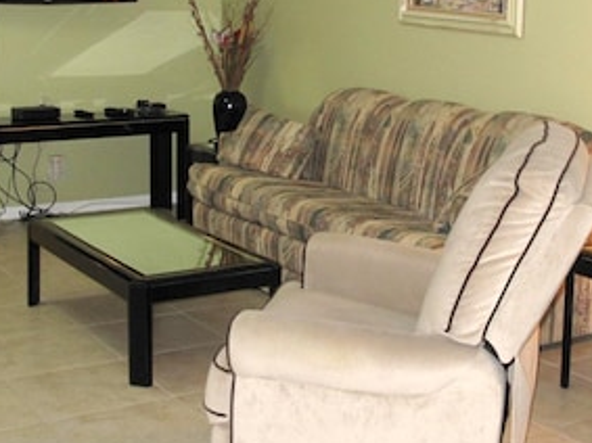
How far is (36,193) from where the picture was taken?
692 centimetres

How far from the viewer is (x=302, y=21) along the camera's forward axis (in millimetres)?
6422

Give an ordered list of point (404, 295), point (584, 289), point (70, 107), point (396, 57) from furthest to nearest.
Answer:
point (70, 107) → point (396, 57) → point (584, 289) → point (404, 295)

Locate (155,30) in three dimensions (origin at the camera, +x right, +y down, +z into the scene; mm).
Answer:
(-858, -1175, 7032)

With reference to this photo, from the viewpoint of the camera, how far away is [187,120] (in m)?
6.76

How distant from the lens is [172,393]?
4088 mm

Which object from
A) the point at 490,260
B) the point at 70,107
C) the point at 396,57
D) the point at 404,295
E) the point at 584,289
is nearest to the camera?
the point at 490,260

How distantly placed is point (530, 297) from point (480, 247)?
175 mm

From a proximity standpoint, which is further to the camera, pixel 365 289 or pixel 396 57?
pixel 396 57

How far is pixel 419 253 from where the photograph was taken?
11.5 feet

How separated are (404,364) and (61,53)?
453 centimetres

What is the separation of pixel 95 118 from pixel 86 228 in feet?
5.87

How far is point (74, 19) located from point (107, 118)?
2.18 ft

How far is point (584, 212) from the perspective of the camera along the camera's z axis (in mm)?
2803

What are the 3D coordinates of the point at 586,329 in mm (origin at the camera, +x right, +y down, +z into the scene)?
(1171, 435, 4584)

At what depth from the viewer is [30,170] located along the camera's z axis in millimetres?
6883

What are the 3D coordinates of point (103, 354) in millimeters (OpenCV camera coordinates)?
(-726, 499, 4484)

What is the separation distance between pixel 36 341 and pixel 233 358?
1918 mm

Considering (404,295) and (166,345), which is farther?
(166,345)

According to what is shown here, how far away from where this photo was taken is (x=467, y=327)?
9.21ft

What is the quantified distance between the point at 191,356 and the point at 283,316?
1536 millimetres

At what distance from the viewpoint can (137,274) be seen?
4200 millimetres

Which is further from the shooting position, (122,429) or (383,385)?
(122,429)
